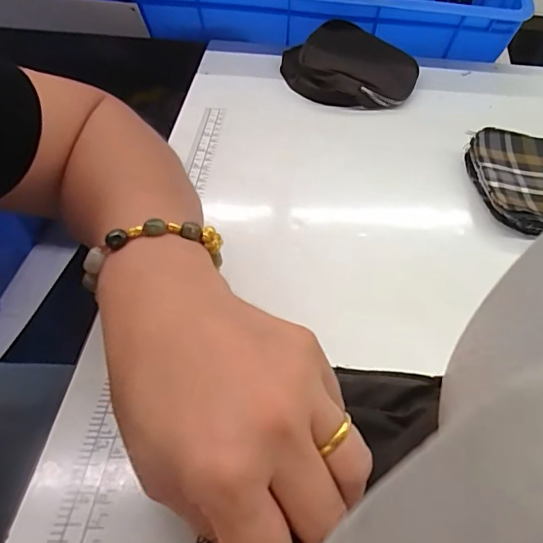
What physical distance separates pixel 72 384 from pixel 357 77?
1.291 feet

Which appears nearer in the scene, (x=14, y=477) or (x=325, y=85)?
(x=14, y=477)

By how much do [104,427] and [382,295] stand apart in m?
0.323

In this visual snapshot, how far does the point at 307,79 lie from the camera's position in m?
0.497

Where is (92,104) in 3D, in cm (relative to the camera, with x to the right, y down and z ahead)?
(-12.6, -12.1, 33.7)

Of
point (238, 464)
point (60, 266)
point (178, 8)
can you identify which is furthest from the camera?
point (60, 266)

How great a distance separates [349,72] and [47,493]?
1.446 ft

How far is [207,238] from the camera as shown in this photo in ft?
0.870

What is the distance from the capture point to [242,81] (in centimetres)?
52.1

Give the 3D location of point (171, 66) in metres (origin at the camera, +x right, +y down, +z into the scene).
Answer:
(-0.134, -0.279, 0.616)

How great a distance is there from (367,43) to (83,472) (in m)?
0.502

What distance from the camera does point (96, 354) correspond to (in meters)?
0.302

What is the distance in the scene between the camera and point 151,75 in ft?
2.091

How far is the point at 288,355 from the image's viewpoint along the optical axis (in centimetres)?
20.9

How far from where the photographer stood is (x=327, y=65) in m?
0.492

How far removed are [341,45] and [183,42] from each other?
8.33 inches

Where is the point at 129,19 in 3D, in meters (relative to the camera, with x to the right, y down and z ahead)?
(-0.172, -0.308, 0.551)

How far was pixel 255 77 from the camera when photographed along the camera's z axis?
524 millimetres

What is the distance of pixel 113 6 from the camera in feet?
1.743

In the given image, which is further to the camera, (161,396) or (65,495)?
(65,495)

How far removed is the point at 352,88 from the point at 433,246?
0.196m

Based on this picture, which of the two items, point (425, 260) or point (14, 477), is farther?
point (425, 260)

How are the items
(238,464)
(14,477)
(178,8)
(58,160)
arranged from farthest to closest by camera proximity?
1. (178,8)
2. (14,477)
3. (58,160)
4. (238,464)
